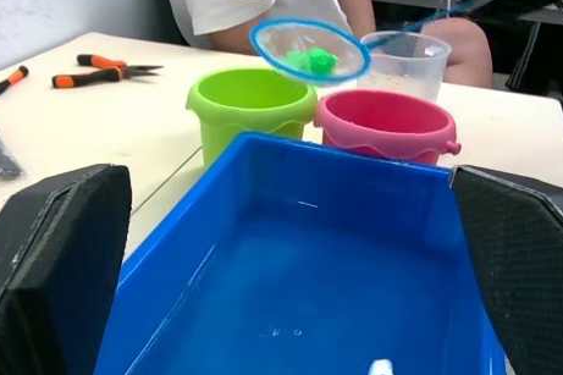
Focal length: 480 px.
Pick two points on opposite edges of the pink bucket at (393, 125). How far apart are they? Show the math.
Actual size ≈ 10.8 cm
Opposite edges: (315, 115), (455, 134)
Size in pixels = sqrt((455 - 315)^2 + (134 - 115)^2) = 141 px
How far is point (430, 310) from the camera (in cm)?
31.1
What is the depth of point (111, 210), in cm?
8.5
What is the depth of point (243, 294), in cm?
32.2
